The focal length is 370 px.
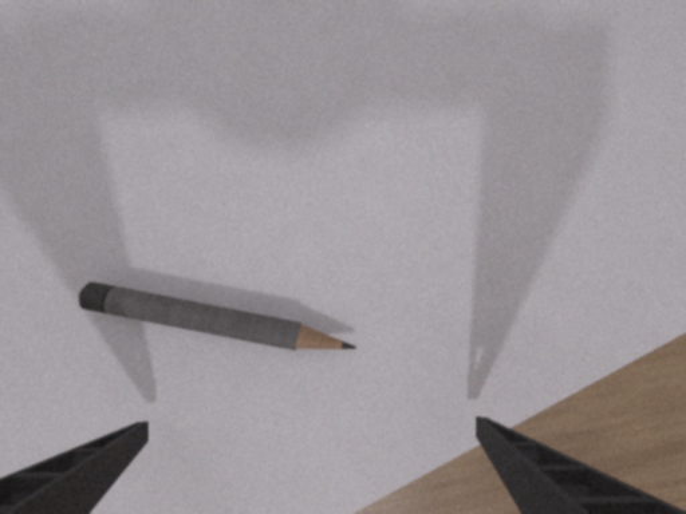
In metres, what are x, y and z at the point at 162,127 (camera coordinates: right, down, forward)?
(-0.063, -0.045, 0.131)

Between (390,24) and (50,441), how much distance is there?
0.19 m

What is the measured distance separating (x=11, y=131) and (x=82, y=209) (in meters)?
0.04

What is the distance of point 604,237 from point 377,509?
0.419 ft

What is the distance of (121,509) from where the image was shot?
134 millimetres

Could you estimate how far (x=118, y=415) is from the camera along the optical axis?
133 millimetres

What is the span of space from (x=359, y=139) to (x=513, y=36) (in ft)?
0.21

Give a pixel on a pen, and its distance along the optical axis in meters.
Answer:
(204, 317), 0.123 meters

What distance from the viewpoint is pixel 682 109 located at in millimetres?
131

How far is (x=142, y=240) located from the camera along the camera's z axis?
0.13 m

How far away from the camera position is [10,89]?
0.13 metres

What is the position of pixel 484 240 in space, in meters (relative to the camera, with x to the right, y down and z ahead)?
(0.050, -0.006, 0.132)

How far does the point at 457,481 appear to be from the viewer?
13.5cm

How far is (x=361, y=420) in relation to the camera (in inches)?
5.27

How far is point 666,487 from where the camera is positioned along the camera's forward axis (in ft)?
0.44
